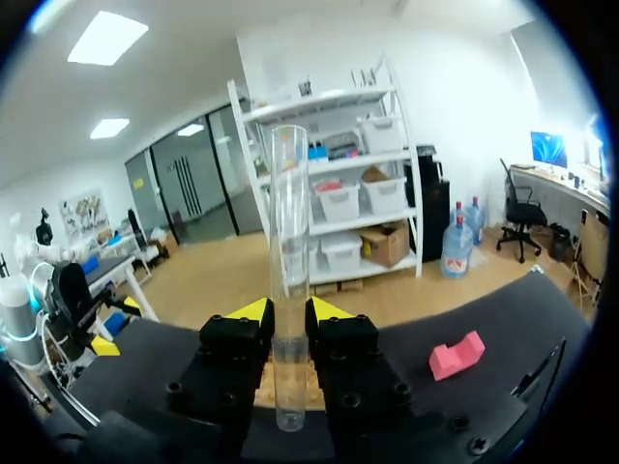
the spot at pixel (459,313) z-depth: 27 centimeters
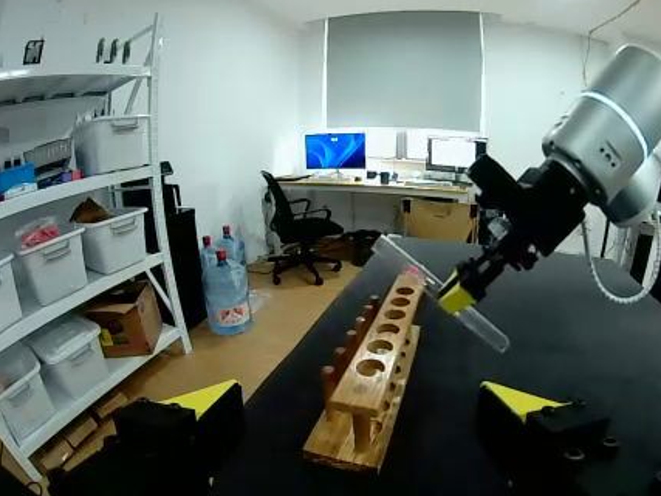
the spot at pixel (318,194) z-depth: 315 centimeters
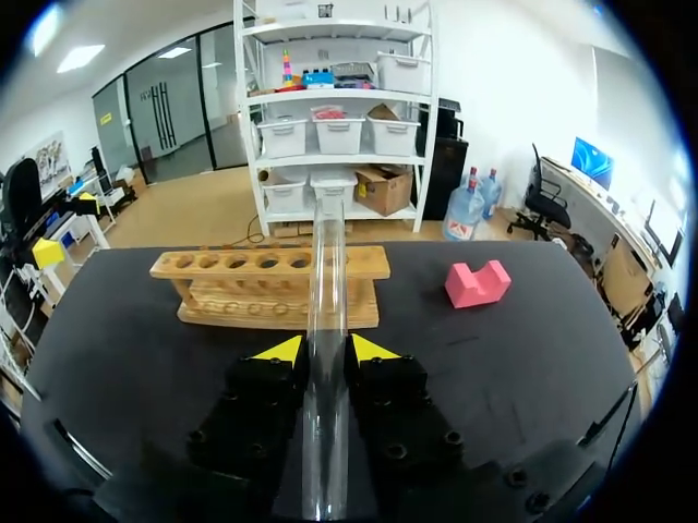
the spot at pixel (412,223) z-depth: 177 centimeters
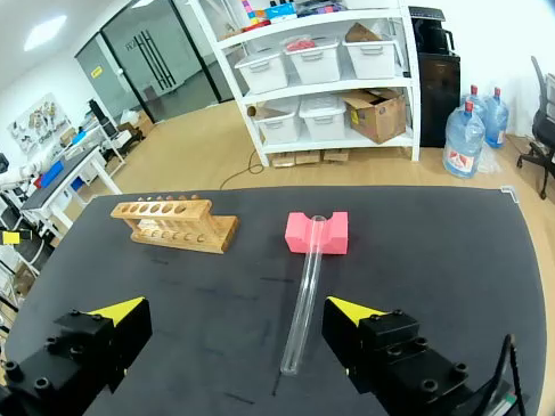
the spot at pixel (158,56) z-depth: 295 centimeters
